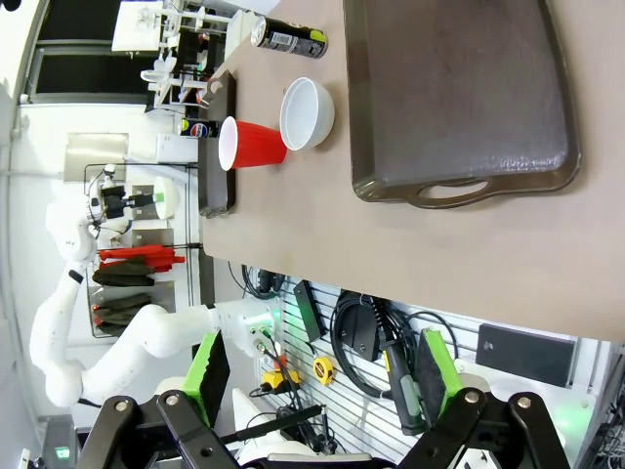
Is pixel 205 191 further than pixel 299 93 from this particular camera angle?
Yes

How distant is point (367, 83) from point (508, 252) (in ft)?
0.94

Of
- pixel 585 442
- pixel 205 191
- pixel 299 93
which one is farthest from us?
pixel 205 191

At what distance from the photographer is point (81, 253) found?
796 mm

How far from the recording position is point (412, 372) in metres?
0.58

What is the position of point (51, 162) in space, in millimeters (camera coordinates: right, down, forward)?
(-3399, -1012, 3555)

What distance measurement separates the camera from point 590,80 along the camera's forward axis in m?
0.21

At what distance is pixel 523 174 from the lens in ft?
0.92

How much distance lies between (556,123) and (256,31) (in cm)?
45.0

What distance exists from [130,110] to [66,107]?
93.6cm

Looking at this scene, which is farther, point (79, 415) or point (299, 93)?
point (79, 415)

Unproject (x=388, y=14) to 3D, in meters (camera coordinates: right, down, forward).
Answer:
(0.094, -0.303, 0.399)

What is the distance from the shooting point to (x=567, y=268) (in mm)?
253

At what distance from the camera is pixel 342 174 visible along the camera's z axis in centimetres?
51.5

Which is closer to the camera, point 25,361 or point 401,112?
point 401,112

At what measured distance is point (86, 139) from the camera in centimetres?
381.4

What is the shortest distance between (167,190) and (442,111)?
764mm

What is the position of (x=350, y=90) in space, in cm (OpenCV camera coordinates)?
(4.4, -20.2, 44.3)

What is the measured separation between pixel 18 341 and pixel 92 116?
309.6 centimetres

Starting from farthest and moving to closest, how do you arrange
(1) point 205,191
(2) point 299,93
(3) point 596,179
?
1. (1) point 205,191
2. (2) point 299,93
3. (3) point 596,179

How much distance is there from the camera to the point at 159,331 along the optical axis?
32.69 inches

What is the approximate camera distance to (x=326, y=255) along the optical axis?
22.00 inches

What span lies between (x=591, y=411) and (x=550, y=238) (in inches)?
10.41
